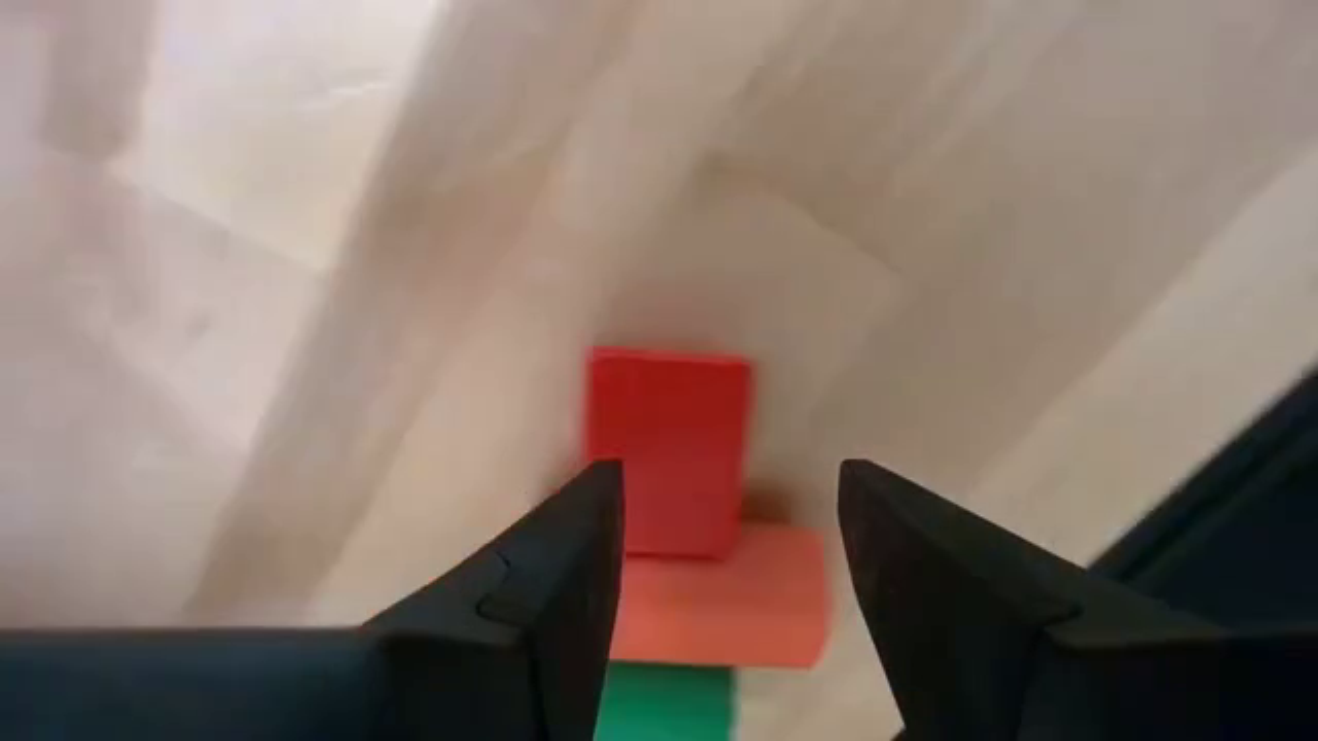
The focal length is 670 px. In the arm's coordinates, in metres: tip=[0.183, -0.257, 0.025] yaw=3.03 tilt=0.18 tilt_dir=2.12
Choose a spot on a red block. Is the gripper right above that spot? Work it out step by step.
Red block: pixel (670, 441)
Going straight down, the gripper lands at: (713, 453)
Gap right in the image ≈ -0.007 m
Gap up in the image ≈ 0.002 m
Image right, in the arm's axes = (cos(yaw), sin(yaw)) = (cos(3.03), sin(3.03)) = (-0.994, 0.111)
Image up, in the arm's axes = (-sin(yaw), cos(yaw)) = (-0.111, -0.994)
Move = gap right × image right + gap up × image up = -0.007 × (-0.994, 0.111) + 0.002 × (-0.111, -0.994) = (0.007, -0.003) m
Target = tip + move = (0.183, -0.257) + (0.007, -0.003) = (0.190, -0.260) m
Length of the move = √(0.007² + (-0.003)²) = 0.008 m
Lined up (within 0.02 m)? 0.008 < 0.02, so yes
